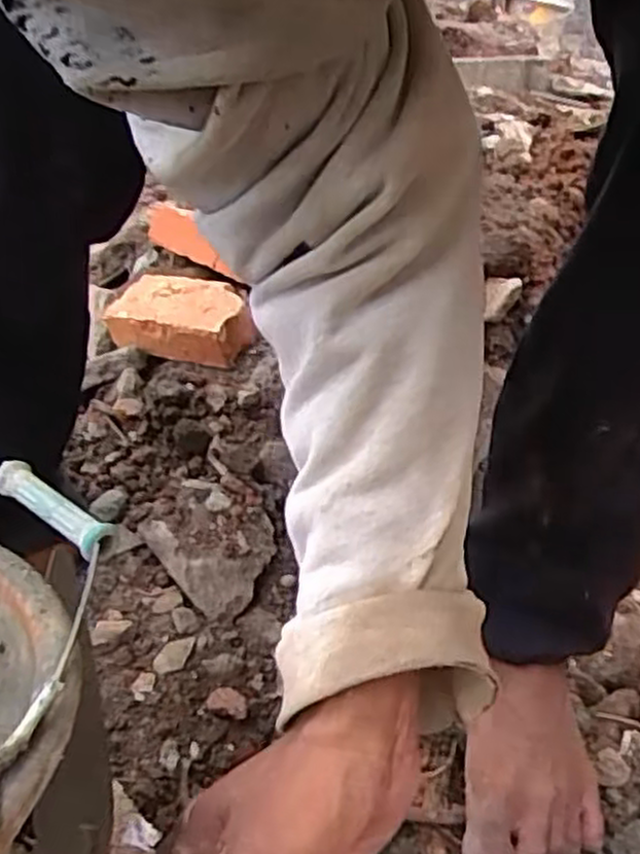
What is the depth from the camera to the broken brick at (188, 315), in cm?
74.3
